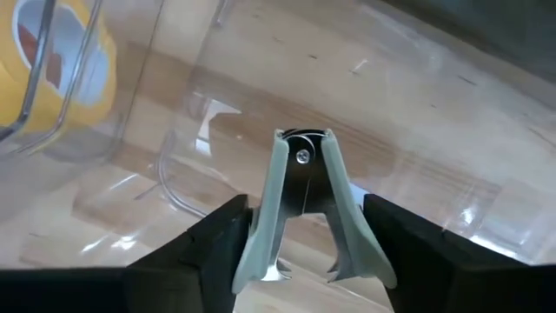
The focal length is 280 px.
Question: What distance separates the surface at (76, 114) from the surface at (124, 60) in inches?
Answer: 1.6 inches

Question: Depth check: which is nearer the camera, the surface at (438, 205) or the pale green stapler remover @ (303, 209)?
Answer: the pale green stapler remover @ (303, 209)

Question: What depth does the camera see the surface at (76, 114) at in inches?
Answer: 6.2 inches

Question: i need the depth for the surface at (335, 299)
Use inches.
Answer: 7.3 inches

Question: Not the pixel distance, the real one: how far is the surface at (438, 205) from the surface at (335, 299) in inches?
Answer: 3.5 inches

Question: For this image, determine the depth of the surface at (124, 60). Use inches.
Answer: 6.1 inches

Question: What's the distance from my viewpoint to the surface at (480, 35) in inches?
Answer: 5.5 inches

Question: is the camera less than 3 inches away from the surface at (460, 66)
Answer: no

